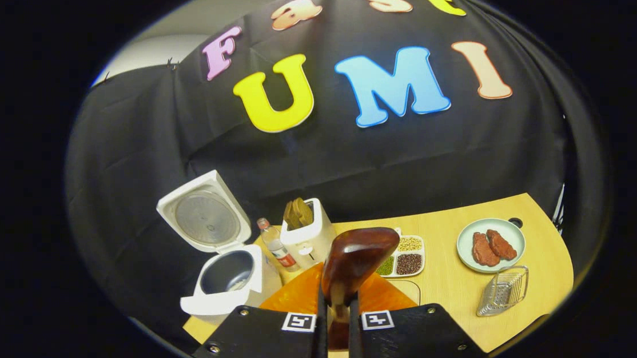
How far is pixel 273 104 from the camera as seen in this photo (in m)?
0.62

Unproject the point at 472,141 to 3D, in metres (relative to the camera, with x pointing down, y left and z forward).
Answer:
(-0.161, -0.539, 0.470)

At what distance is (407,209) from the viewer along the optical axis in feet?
2.15

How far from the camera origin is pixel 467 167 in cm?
51.1

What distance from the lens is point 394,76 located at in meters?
0.49

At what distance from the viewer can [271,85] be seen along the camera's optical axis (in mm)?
594

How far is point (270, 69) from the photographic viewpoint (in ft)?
1.86

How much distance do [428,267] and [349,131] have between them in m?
0.53

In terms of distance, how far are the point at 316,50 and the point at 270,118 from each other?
34.2cm

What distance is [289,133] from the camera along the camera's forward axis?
65.6 centimetres

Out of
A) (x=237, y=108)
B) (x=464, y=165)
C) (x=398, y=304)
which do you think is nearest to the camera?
(x=398, y=304)

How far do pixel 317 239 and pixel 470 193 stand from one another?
2.032 ft

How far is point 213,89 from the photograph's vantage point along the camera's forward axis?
0.65 m

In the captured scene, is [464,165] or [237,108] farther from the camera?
[237,108]

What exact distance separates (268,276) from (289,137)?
52.6 cm

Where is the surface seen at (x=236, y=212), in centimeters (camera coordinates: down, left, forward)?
(9.1, 20.4, 41.6)

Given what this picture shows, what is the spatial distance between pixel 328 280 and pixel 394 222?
576mm

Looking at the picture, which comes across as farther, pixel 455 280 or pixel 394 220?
pixel 394 220

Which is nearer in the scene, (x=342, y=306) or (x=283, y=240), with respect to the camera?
(x=342, y=306)

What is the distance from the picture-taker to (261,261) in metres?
0.39

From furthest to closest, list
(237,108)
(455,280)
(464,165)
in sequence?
(237,108)
(464,165)
(455,280)

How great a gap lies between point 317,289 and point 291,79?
68.4 cm

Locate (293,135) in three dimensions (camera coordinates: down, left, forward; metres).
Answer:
(-0.181, 0.093, 0.656)
